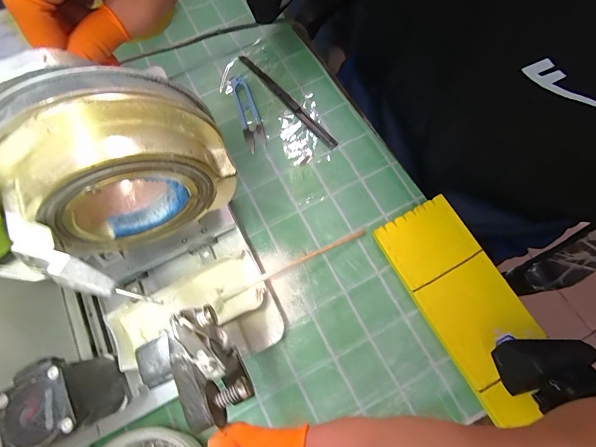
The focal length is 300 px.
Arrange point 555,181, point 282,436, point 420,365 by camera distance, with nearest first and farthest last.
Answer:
point 282,436 → point 420,365 → point 555,181

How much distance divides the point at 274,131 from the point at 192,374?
0.275 metres

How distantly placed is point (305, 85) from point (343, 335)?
0.293 meters

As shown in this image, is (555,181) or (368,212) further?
(555,181)

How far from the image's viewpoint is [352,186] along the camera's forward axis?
0.332 m

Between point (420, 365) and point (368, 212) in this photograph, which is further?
point (368, 212)

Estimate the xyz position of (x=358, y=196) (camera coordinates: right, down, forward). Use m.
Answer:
(0.066, -0.030, 0.329)

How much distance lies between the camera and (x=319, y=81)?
376 mm

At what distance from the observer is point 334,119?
360 mm

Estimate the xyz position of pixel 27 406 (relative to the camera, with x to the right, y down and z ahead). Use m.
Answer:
(-0.159, 0.107, 0.177)

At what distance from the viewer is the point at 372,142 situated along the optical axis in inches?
13.71

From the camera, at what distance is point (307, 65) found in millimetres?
386

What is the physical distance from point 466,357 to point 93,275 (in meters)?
0.291

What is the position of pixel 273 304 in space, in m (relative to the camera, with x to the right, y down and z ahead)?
(-0.022, 0.074, 0.276)

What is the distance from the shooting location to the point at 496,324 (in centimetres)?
27.0

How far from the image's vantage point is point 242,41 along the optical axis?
393mm

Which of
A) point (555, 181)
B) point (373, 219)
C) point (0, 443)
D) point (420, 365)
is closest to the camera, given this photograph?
point (0, 443)

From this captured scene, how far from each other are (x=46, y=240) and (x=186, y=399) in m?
0.102

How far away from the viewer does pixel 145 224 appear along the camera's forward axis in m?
0.194

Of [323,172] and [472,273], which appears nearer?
[472,273]

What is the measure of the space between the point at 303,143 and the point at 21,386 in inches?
12.05

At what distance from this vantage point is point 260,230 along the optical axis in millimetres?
322

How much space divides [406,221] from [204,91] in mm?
292
